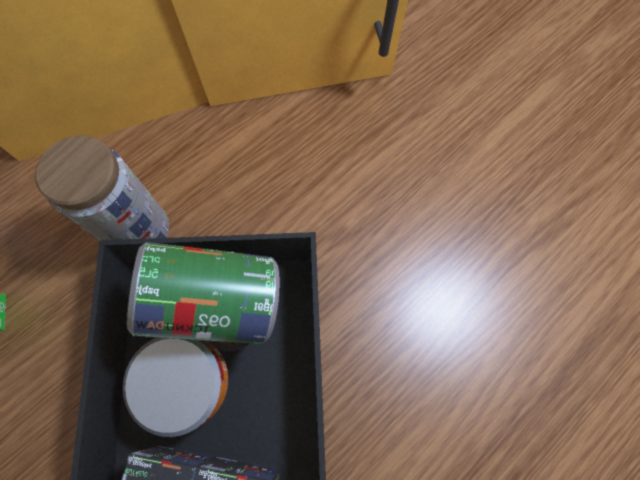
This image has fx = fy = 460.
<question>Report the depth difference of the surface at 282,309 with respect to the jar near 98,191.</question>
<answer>4.4 inches</answer>
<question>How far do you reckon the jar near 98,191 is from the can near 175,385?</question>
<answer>6.8 inches</answer>
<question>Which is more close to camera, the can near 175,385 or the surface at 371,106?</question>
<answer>The can near 175,385</answer>
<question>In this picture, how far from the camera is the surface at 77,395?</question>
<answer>17.8 inches</answer>
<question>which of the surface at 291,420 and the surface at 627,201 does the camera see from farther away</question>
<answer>The surface at 627,201</answer>
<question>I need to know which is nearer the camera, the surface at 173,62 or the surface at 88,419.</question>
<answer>The surface at 88,419</answer>
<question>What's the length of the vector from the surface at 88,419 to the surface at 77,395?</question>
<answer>3.3 inches</answer>
